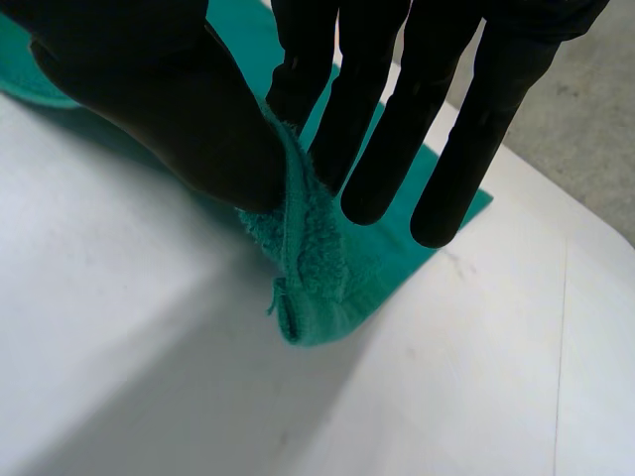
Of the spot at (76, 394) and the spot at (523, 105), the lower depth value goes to the spot at (76, 394).
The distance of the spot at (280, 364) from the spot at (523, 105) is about 22.7 inches.
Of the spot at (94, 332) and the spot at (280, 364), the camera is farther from the spot at (280, 364).
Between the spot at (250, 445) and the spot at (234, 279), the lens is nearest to the spot at (250, 445).
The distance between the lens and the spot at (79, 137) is 9.0 inches.
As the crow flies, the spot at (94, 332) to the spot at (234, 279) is 2.8 inches.
